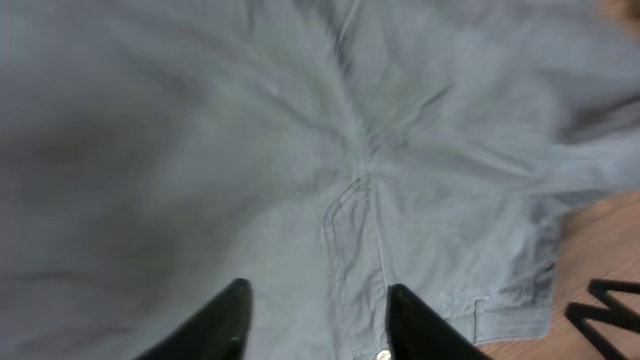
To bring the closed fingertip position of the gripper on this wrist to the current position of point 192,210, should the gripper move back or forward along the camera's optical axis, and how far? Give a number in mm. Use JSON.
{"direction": "forward", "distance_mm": 140}

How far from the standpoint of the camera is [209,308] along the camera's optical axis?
73mm

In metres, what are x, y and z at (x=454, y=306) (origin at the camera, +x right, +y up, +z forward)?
(0.140, -0.132, 0.340)

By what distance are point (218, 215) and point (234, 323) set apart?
17.3 cm

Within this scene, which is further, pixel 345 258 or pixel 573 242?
pixel 573 242

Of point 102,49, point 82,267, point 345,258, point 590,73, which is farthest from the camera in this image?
point 590,73

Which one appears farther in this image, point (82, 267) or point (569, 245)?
point (569, 245)

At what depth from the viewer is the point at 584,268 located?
395mm

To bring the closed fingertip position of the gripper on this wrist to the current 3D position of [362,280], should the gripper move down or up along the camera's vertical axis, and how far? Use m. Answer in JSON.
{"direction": "down", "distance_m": 0.057}

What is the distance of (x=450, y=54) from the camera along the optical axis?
0.269m

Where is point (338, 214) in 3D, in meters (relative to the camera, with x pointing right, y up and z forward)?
(0.014, -0.028, 0.272)

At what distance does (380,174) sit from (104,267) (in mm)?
219

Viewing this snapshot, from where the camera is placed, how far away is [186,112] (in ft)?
0.717

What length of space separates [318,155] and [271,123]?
0.044 meters

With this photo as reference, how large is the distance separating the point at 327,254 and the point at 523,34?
26.1cm

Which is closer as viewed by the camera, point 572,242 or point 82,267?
point 82,267

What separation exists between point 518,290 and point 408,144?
232 mm

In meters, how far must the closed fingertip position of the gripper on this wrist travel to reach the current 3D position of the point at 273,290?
0.189

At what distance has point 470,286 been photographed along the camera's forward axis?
341 mm

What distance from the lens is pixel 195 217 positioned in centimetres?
23.7

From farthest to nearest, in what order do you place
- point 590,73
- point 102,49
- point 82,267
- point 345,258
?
point 590,73
point 345,258
point 82,267
point 102,49

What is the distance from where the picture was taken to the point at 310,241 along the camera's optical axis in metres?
0.270

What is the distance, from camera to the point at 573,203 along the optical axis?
35.9 centimetres

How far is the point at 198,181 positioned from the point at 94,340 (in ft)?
0.464

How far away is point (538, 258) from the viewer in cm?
36.3

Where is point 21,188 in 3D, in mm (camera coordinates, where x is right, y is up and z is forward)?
(-187, -5, 200)

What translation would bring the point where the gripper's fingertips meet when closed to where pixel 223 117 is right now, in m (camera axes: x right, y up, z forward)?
(-0.067, 0.078, 0.131)
